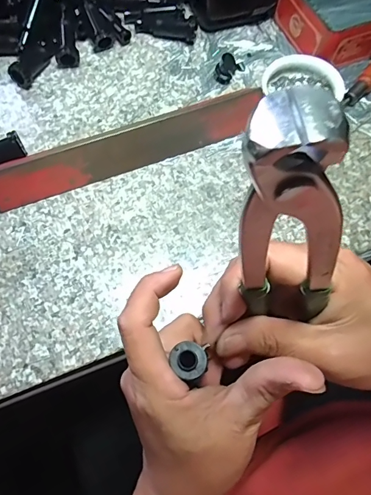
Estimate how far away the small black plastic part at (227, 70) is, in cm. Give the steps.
Edges: (235, 60), (216, 80)
Real span ~ 2.8 cm
Apparent span = sqrt((235 - 216)**2 + (80 - 60)**2) = 28 px
Focal length ~ 400 px
Distance = focal length * real span / apparent span = 400 * 2.8 / 28 = 40.0 cm
